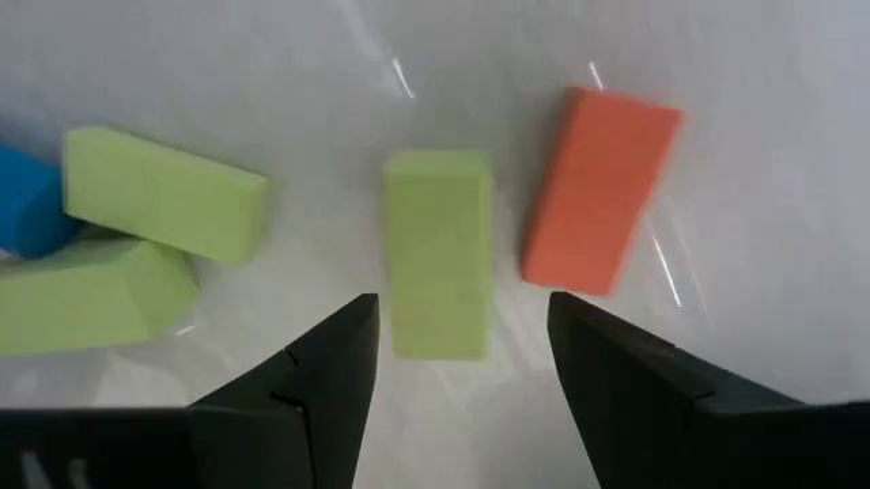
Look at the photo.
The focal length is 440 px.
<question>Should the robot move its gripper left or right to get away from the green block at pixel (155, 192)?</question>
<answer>Right</answer>
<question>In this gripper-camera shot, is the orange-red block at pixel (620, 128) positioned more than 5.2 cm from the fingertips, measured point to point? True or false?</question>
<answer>True</answer>
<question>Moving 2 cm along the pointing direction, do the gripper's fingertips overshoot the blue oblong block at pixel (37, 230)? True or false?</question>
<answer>False</answer>
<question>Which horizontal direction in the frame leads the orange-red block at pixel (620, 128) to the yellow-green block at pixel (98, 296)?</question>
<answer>Left</answer>
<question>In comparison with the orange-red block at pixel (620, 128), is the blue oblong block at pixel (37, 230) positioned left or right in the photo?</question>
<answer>Left</answer>
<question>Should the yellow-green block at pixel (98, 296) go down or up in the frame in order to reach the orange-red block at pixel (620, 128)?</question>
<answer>Up</answer>
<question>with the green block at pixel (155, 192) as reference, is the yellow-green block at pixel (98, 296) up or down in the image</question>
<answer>Down</answer>
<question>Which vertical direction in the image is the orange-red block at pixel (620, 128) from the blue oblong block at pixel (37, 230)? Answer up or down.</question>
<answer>Up</answer>
